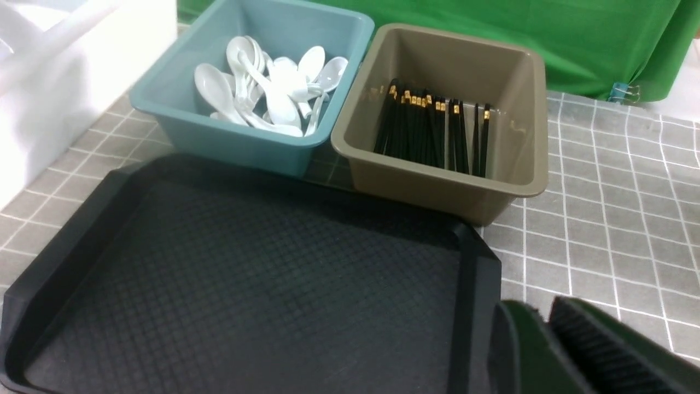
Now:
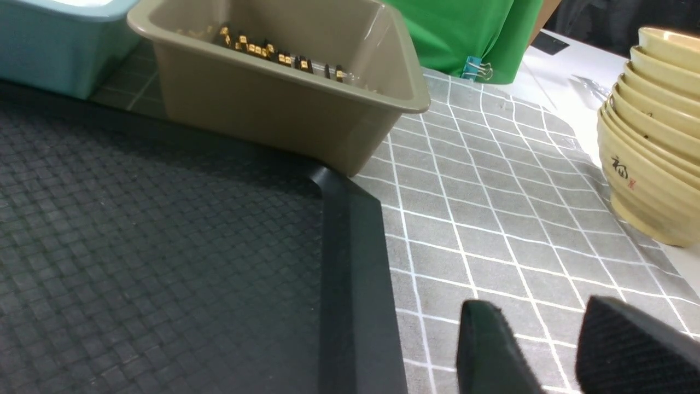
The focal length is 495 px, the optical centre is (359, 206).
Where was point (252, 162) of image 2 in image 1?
[411, 221]
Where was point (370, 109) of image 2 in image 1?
[495, 192]
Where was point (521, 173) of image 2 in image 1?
[651, 208]
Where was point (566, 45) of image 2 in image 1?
out of view
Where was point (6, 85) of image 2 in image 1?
[260, 174]
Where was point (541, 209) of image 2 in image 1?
[659, 248]
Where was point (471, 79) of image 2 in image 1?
[618, 102]
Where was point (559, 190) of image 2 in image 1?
[686, 226]
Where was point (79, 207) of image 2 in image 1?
[308, 265]
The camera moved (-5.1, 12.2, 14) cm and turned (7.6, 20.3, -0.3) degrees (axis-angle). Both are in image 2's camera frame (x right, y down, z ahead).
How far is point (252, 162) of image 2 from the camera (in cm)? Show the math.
Same point in image 1: (411, 221)
Lens distortion: small
With the camera's turn undone = (411, 221) rotated by (-7.6, -20.3, 0.3) degrees = (232, 289)
Parallax in y = 289 - 162 = 127 px
Pixels from centre = 289 - 206 = 83 px
Depth = (focal length * move down - pixels from centre * move ahead) / parallax = (495 * 12.2 - 83 * 14) / 127 = (6039 - 1162) / 127 = 4877 / 127 = 38.4 cm
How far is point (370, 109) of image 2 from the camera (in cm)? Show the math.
Same point in image 1: (495, 192)
Lens distortion: small
With the camera's turn undone = (495, 192) rotated by (-7.6, -20.3, 0.3) degrees = (316, 258)
Parallax in y = 258 - 109 = 149 px
Pixels from centre = 258 - 206 = 52 px
Depth = (focal length * move down - pixels from centre * move ahead) / parallax = (495 * 12.2 - 52 * 14) / 149 = (6039 - 728) / 149 = 5311 / 149 = 35.6 cm
